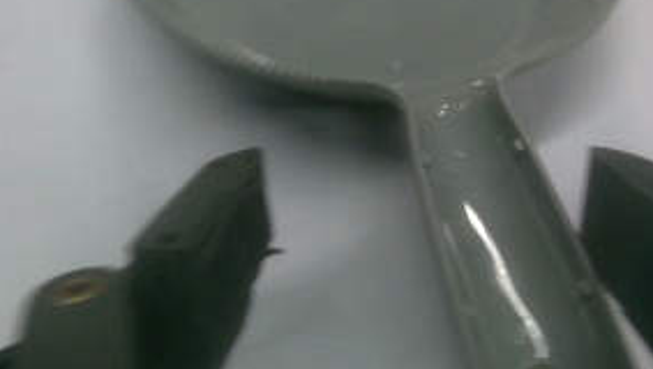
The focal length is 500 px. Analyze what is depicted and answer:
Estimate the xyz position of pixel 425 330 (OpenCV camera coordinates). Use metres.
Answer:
(0.025, 0.036, 0.125)

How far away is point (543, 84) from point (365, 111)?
6.2 centimetres

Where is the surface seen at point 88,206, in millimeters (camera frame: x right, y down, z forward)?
(-65, 6, 145)

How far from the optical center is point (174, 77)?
16.6 centimetres

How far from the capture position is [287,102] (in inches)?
6.33

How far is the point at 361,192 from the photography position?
14.3 cm

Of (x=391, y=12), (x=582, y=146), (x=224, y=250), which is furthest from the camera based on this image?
(x=391, y=12)

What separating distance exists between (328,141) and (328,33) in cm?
5.0

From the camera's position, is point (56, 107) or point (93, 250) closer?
point (93, 250)

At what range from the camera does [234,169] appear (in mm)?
88

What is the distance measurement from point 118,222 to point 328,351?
0.07 meters

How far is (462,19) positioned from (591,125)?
6.3 cm

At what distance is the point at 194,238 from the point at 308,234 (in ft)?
0.24

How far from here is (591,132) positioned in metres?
0.15

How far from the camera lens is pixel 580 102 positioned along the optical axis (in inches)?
6.24

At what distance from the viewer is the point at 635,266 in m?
0.08

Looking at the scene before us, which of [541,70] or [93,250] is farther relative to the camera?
[541,70]

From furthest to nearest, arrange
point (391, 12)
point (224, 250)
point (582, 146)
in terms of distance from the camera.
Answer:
point (391, 12)
point (582, 146)
point (224, 250)

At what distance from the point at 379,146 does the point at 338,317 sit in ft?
0.17

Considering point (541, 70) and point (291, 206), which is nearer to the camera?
point (291, 206)

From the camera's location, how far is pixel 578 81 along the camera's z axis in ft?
0.53

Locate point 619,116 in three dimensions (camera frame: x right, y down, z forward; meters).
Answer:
(0.097, -0.022, 0.155)

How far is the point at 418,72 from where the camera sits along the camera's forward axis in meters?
0.17
